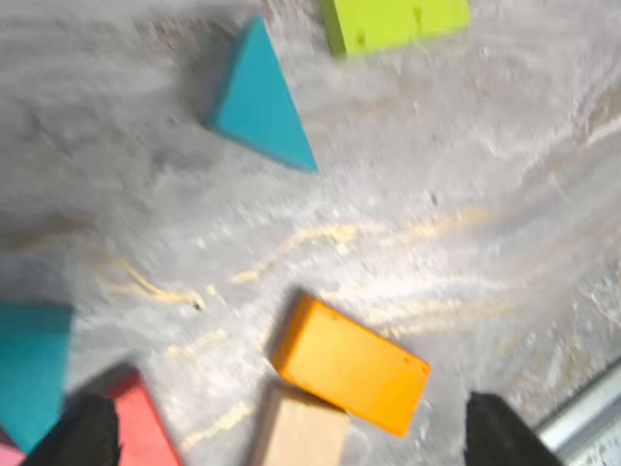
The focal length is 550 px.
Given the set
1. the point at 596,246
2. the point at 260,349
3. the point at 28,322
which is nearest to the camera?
the point at 28,322

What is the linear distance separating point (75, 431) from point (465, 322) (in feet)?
0.640

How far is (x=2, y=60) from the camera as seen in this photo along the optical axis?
0.182 meters

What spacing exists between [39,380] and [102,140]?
0.247ft

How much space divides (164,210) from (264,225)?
0.039 meters

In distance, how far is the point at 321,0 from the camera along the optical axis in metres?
0.212

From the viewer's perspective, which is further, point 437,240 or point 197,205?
point 437,240

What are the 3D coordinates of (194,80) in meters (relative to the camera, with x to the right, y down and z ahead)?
(-0.045, -0.055, 0.204)

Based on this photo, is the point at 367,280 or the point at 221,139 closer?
the point at 221,139

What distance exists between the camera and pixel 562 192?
0.871 ft

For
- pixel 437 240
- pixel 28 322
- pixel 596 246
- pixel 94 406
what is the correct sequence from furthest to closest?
1. pixel 596 246
2. pixel 437 240
3. pixel 28 322
4. pixel 94 406

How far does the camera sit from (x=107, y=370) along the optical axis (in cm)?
20.8

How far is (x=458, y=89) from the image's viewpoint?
0.242 meters

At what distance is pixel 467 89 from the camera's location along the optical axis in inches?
9.59

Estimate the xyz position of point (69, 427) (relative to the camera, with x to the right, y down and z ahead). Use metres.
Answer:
(-0.037, 0.027, 0.090)

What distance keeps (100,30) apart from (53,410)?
119 millimetres

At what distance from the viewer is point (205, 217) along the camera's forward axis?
0.212 m

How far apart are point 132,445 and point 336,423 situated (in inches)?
2.94

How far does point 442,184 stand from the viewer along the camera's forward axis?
0.244 metres

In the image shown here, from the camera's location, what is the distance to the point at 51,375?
0.177m

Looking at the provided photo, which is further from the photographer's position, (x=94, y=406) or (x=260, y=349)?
(x=260, y=349)

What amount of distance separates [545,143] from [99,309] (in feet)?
0.671

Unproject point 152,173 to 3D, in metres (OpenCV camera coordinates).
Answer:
(-0.059, -0.022, 0.204)
